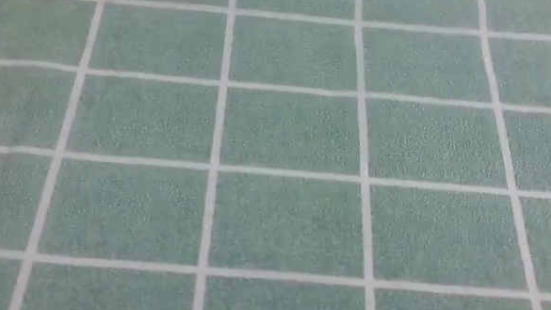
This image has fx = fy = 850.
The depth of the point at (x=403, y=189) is 10.7 inches.
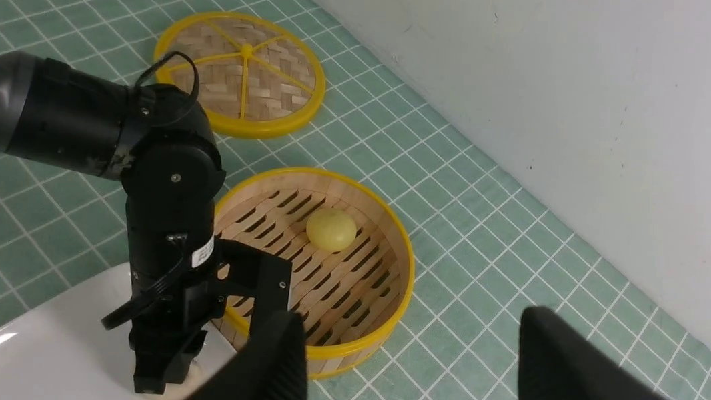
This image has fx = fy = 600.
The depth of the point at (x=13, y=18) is 32.3 inches.
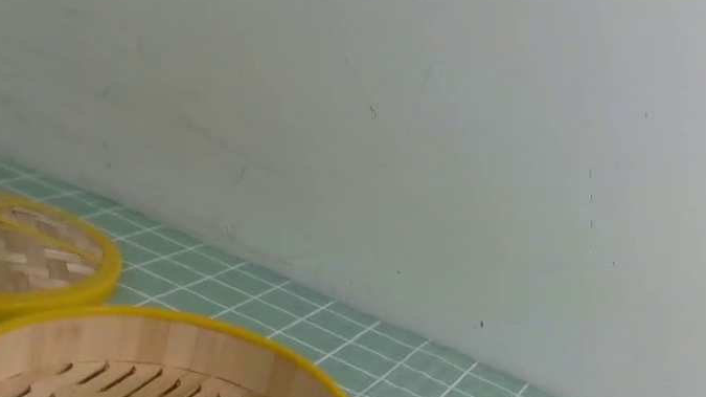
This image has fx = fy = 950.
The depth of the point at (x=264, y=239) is 36.7 inches.
